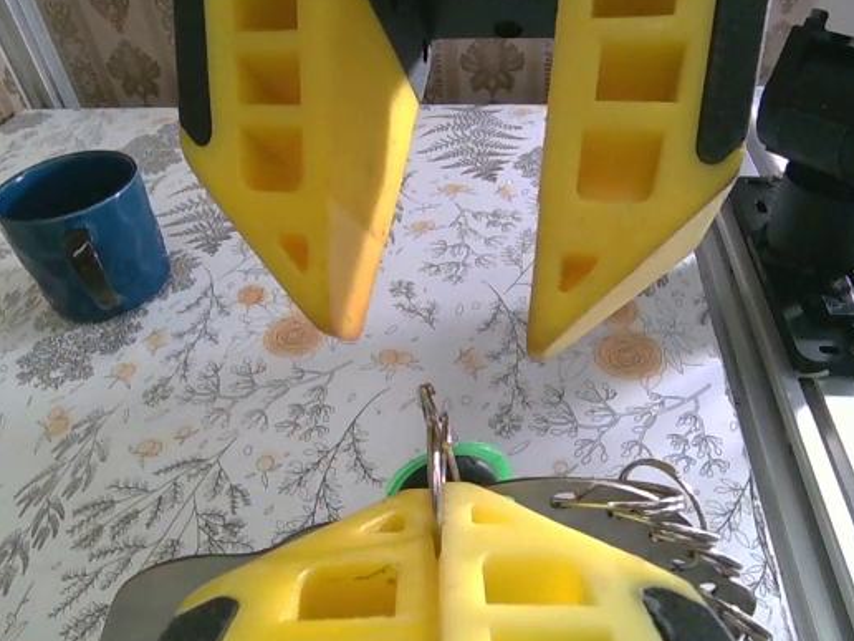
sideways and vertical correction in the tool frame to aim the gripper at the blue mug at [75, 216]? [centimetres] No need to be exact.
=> left 21 cm, then down 6 cm
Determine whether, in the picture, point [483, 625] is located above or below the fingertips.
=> below
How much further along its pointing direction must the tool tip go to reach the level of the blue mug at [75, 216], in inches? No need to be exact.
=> around 11 in
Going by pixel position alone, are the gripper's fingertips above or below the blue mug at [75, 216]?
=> below
